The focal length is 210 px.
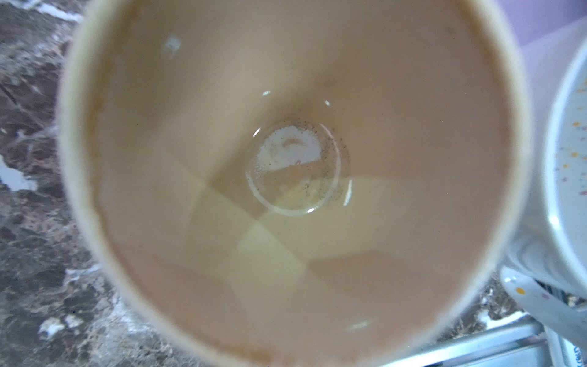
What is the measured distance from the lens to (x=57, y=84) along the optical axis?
13.3cm

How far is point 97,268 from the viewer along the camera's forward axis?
14.0cm

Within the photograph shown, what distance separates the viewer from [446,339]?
0.538ft

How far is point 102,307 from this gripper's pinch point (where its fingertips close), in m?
0.138

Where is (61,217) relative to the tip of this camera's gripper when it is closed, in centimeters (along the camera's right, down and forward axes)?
(-14.9, -2.9, 4.3)

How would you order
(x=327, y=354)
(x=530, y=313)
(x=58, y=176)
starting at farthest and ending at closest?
(x=58, y=176)
(x=530, y=313)
(x=327, y=354)

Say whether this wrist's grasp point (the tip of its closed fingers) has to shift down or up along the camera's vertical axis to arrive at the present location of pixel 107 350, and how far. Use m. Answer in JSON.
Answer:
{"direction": "down", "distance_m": 0.059}

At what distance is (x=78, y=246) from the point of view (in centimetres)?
13.9

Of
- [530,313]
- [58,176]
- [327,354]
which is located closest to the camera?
[327,354]

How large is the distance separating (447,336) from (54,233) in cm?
29.7

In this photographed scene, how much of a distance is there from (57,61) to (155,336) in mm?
184

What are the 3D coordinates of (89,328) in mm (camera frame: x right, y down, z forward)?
(-136, 94, 142)

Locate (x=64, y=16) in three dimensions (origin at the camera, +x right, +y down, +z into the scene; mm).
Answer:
(-142, -101, 132)

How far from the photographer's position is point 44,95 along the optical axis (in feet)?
0.436

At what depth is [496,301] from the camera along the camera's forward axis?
0.166 metres

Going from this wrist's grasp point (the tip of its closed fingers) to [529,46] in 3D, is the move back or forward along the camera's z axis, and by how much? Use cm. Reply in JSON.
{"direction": "forward", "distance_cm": 5.8}

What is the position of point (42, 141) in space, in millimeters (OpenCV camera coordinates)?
(-159, -26, 134)

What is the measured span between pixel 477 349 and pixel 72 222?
31.7cm

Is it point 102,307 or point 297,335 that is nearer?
point 297,335

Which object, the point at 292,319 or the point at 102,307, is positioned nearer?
the point at 292,319

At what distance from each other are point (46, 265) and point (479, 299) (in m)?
0.320

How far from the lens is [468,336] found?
0.165m

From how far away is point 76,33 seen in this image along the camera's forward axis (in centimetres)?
13.3

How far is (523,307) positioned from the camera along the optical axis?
0.373 ft

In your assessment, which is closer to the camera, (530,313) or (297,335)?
(297,335)

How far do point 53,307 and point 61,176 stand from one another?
0.276 ft
